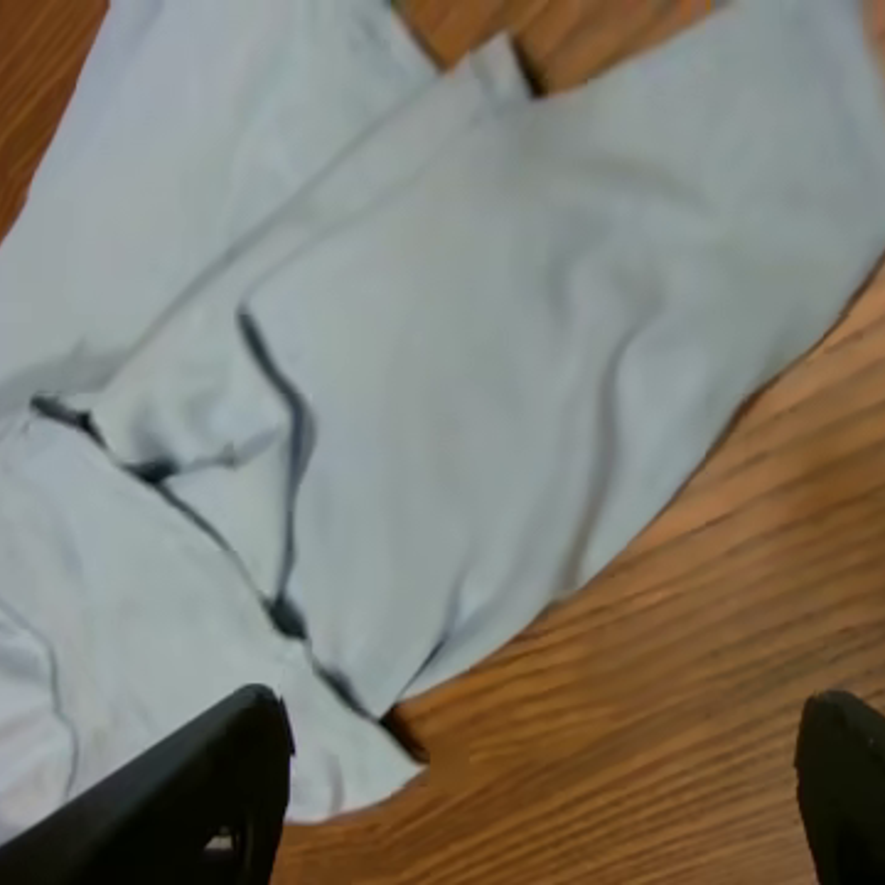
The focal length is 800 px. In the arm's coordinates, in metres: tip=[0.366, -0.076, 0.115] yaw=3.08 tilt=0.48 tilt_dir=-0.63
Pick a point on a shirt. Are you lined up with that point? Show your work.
Shirt: pixel (451, 345)
Going straight down, the gripper lands at: (737, 497)
Offset right in the picture ≈ -0.086 m
Offset up in the picture ≈ 0.036 m
Picture right, in the arm's axes = (cos(yaw), sin(yaw)) = (cos(3.08), sin(3.08)) = (-0.998, 0.062)
Picture up, in the arm's axes = (-sin(yaw), cos(yaw)) = (-0.062, -0.998)
Move = offset right × picture right + offset up × picture up = -0.086 × (-0.998, 0.062) + 0.036 × (-0.062, -0.998) = (0.084, -0.041) m
Target = tip + move = (0.366, -0.076) + (0.084, -0.041) = (0.450, -0.117) m
Distance to move = √(0.084² + (-0.041)²) = 0.093 m
Lined up (within 0.02 m)? 0.093 ≥ 0.02, so no
